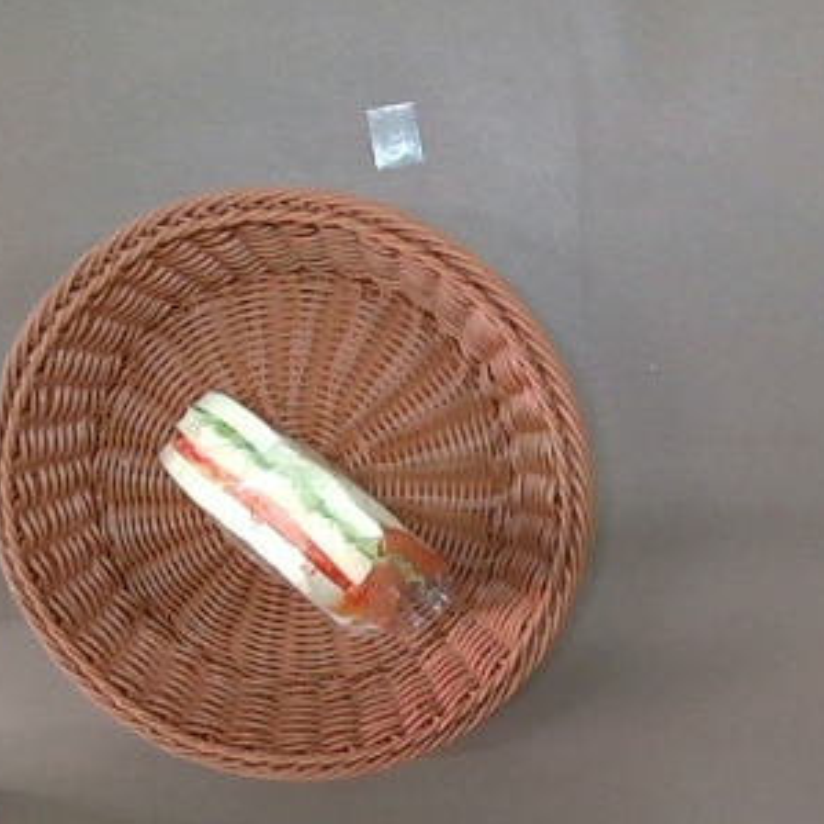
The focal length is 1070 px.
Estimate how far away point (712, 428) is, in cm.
57.0
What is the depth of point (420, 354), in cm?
54.8
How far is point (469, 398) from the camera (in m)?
0.55
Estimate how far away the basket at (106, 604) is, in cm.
53.0
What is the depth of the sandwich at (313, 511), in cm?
48.4
